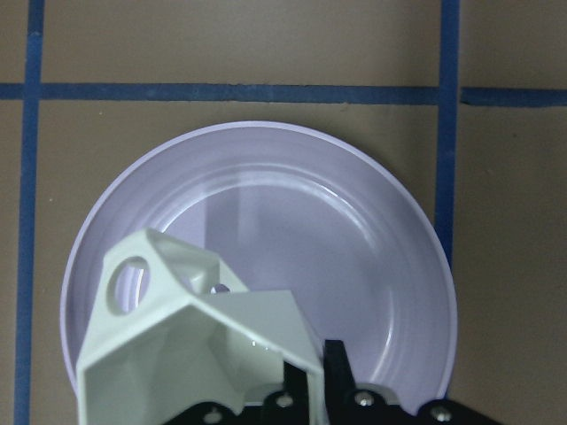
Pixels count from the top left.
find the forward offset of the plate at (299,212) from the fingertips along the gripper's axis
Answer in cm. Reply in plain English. Around 6.8 cm forward.
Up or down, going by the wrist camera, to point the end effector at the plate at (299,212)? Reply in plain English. It's up.
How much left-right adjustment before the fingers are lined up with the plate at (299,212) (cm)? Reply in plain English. 0.5 cm to the left, approximately.
